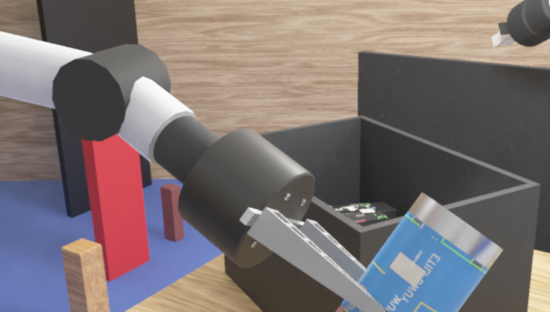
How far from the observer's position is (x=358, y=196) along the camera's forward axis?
1.152 m

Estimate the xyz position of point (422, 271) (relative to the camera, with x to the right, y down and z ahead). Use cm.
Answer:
(9.0, 7.0, 41.0)

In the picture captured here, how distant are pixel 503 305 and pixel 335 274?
49.1 centimetres

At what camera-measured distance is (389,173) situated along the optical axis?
3.484 feet

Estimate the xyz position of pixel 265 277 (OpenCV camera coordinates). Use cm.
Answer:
(-1.2, 16.8, 93.4)

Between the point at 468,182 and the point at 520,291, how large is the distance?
0.514ft

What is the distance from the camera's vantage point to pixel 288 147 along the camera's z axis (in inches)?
41.74

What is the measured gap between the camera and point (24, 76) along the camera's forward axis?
535 millimetres

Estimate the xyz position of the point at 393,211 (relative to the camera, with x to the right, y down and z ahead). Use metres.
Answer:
(0.179, 0.083, 1.019)

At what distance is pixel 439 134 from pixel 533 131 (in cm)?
19.2

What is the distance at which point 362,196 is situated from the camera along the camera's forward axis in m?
1.143

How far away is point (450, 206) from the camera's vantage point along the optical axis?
746mm

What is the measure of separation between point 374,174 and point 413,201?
0.102 m

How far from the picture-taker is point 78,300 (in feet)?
8.335

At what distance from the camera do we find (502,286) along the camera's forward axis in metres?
0.817

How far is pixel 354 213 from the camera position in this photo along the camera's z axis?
0.999 meters
